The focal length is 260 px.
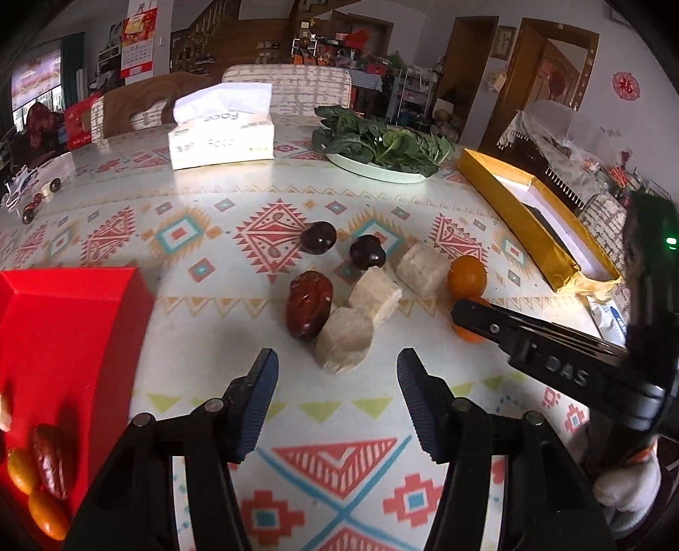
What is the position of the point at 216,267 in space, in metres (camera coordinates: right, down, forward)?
(-0.093, -0.014, 0.184)

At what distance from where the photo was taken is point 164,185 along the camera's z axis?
9.89 inches

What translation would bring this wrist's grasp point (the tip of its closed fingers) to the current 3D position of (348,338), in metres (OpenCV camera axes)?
(0.005, -0.009, -0.002)

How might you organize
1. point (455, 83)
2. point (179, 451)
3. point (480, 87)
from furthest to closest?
1. point (455, 83)
2. point (480, 87)
3. point (179, 451)

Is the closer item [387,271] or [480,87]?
[387,271]

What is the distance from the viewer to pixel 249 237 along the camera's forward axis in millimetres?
211

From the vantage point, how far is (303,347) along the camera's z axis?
0.508ft

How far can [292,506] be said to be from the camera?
94 mm

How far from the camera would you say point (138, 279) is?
0.129m

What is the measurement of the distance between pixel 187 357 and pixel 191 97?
0.325 meters

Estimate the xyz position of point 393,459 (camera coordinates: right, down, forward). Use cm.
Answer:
(3.0, 9.5, 11.8)

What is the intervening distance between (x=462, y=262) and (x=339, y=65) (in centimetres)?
290.0

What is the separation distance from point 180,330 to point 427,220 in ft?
0.847

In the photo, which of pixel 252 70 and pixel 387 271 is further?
pixel 252 70

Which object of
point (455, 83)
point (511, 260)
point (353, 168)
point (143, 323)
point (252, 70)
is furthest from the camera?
point (455, 83)

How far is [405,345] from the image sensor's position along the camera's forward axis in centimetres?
16.7

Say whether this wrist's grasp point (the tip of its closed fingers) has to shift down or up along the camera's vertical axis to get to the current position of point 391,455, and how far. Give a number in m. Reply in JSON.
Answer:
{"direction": "down", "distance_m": 0.058}

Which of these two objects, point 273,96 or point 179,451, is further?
point 273,96

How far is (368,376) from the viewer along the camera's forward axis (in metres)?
0.149

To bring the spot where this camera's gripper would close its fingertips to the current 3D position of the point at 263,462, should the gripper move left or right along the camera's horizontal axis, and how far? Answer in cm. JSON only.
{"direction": "left", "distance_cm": 3.8}

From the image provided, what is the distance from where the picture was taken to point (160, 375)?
12.4 centimetres

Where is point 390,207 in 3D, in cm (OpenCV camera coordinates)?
(5.7, -8.6, 27.6)

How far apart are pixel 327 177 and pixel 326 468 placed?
11.61 inches

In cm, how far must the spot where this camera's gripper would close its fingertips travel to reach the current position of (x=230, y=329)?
7.2

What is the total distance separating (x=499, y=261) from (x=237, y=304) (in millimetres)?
265

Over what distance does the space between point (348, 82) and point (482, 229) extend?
703mm

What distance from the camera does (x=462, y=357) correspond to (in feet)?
0.547
